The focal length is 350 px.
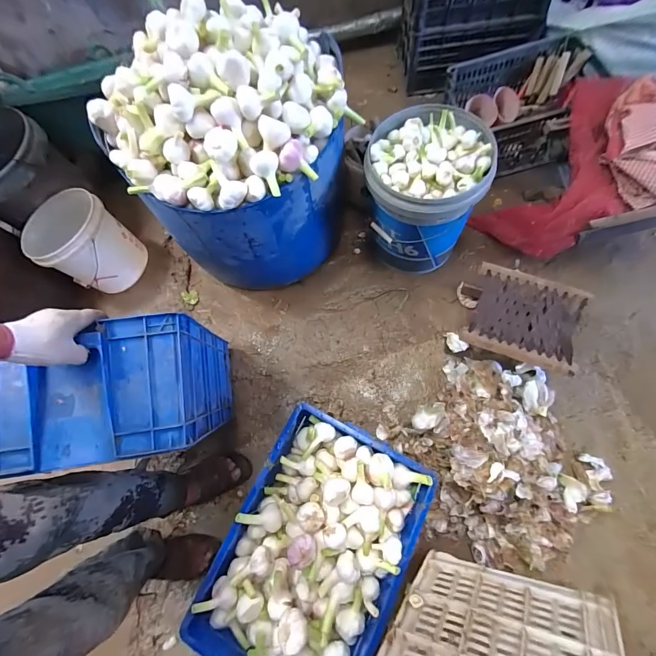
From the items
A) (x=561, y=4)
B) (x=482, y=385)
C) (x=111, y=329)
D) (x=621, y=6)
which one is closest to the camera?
(x=111, y=329)

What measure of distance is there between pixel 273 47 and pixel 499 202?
0.884m

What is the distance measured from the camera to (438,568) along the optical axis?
635 mm

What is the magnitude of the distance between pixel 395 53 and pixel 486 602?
6.032 feet

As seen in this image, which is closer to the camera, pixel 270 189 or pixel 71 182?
pixel 270 189

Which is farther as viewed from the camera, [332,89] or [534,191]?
[534,191]

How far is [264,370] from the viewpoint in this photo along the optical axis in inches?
42.34

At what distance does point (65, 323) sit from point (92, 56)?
5.297ft

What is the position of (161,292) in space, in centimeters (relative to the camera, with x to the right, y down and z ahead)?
(-55.5, -11.7, 116.5)

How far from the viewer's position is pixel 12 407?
1.756 ft

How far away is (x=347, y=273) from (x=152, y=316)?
0.691m

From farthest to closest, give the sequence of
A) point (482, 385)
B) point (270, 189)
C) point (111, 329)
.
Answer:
point (482, 385), point (270, 189), point (111, 329)

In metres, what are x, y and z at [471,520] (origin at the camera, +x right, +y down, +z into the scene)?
(0.355, 0.478, 0.865)

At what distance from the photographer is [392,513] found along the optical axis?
0.768m

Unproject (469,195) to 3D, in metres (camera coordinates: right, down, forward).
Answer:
(0.321, -0.300, 0.793)

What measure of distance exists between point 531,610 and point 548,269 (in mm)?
939

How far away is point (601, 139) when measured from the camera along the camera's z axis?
0.902m

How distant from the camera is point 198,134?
2.366 ft

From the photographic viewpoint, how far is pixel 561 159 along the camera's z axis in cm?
98.1

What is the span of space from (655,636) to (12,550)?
1364mm

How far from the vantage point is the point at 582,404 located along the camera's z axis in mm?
994

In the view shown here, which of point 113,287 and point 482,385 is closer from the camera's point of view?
point 482,385

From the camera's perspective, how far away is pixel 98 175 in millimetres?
1340
